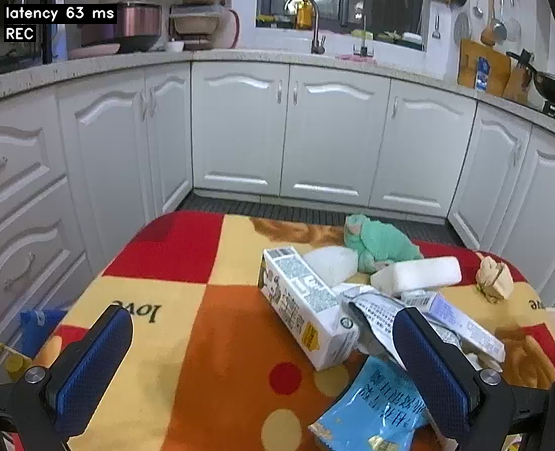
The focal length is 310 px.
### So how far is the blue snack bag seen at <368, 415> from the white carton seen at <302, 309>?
4.0 inches

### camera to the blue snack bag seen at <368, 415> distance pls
7.3 inches

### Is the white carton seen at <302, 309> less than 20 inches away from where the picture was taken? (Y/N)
Y

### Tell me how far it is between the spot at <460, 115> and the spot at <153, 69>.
53.1 inches

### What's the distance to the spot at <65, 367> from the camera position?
2.5 inches

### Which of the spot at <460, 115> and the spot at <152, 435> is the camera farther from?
the spot at <460, 115>

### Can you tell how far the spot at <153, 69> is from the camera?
36.5 inches

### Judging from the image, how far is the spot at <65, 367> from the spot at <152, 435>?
6.3 inches

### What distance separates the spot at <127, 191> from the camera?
35.8 inches

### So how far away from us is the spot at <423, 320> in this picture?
3.8 inches

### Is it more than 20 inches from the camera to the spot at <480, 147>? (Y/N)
Y

